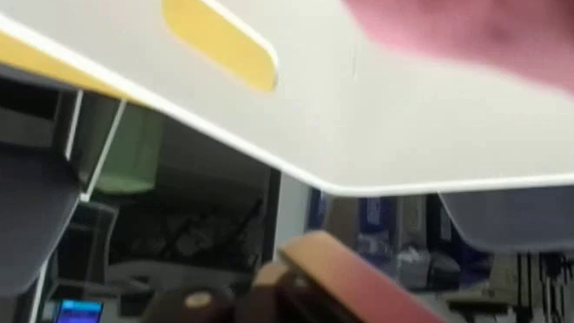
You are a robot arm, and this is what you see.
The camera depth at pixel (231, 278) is 4933 millimeters.
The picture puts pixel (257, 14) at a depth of 380 millimeters.
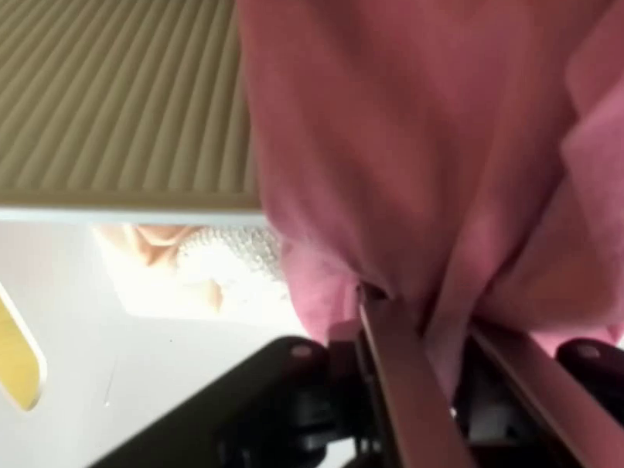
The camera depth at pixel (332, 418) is 120 millimeters.
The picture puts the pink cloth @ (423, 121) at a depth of 129 millimeters.
